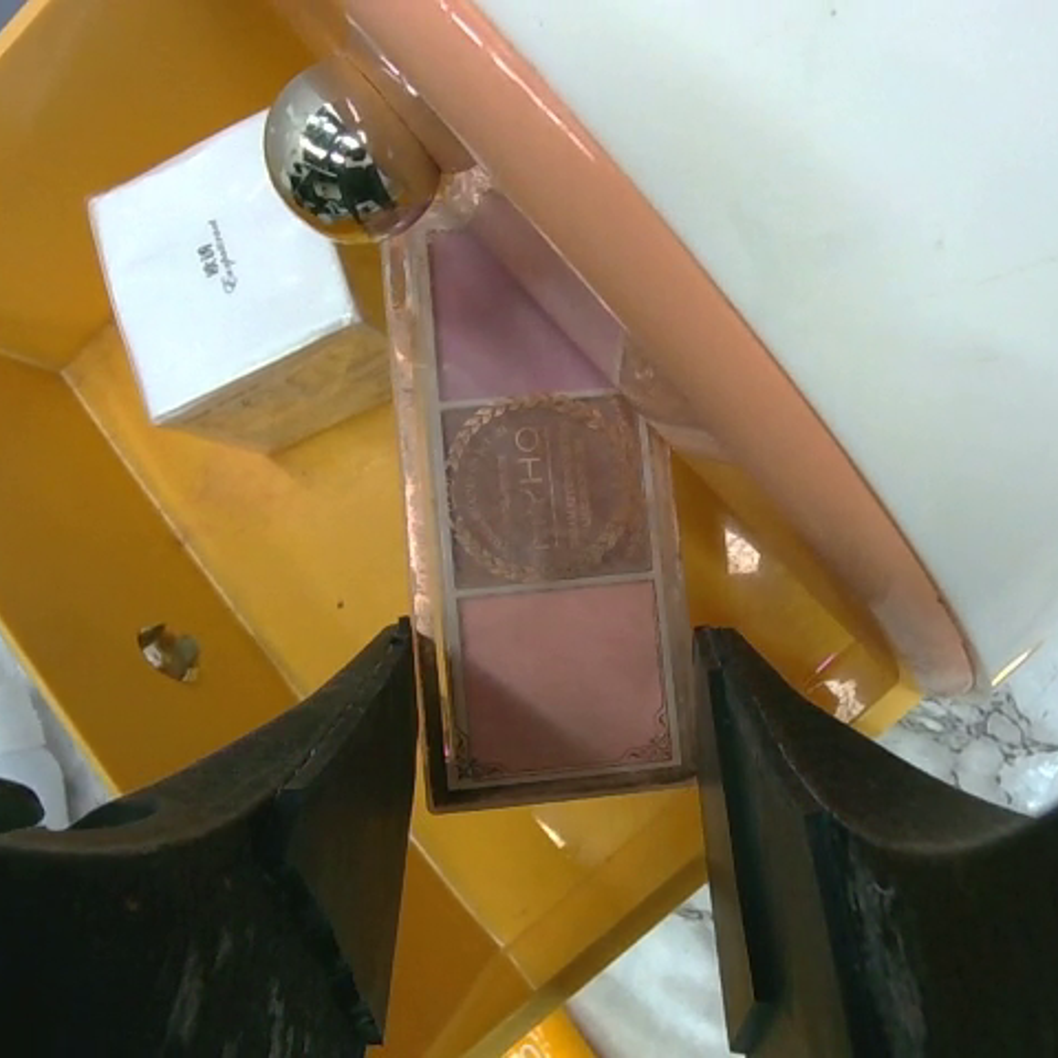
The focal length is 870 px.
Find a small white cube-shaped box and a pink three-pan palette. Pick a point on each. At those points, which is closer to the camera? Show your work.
Small white cube-shaped box: pixel (256, 351), depth: about 18.7 cm
Pink three-pan palette: pixel (541, 508), depth: about 14.0 cm
Depths: 14.0 < 18.7
Closer to the camera: pink three-pan palette
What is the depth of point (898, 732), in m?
0.29
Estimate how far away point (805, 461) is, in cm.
8.4
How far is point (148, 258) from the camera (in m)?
0.19
